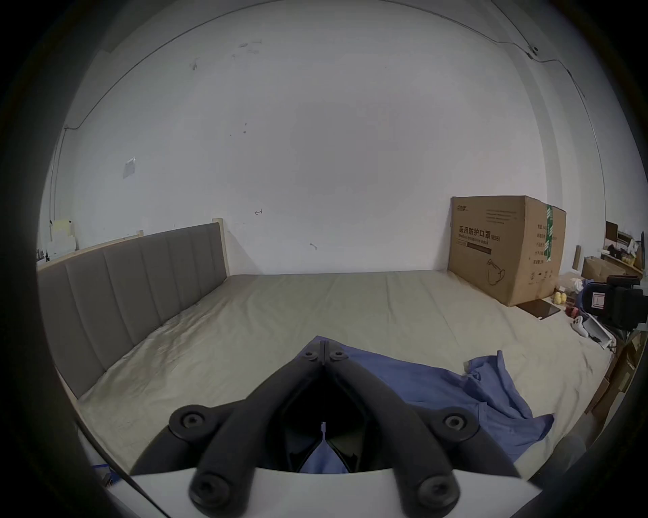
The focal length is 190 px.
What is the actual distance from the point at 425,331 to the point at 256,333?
549mm

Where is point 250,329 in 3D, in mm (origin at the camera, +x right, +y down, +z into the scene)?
(-248, 237, 586)

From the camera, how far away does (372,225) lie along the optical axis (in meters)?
1.118

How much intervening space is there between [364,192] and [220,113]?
1.138m

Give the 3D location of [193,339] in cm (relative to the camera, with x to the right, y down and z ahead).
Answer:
(-43.4, 26.6, 50.2)

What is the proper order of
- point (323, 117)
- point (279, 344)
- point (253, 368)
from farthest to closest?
point (323, 117)
point (279, 344)
point (253, 368)

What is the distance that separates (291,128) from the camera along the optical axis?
3.202 ft

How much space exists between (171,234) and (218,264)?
410 mm

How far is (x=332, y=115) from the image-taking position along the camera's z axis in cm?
94.6

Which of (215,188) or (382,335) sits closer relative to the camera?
(382,335)

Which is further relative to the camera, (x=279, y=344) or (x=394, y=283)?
(x=394, y=283)

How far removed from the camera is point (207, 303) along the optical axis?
77.1cm

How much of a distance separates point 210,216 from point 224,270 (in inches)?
14.78

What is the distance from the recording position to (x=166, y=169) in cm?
101.5

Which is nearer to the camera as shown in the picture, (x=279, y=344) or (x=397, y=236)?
(x=279, y=344)

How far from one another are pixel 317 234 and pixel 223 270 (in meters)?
0.638

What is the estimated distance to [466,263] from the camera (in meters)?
0.942

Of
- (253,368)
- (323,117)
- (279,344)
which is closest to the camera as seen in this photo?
(253,368)

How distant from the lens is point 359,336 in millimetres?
550

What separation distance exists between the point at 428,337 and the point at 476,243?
70.9 cm

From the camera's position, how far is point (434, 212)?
1.081 meters

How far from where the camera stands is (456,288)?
2.725ft

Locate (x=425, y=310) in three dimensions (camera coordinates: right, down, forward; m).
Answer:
(0.394, 0.198, 0.662)
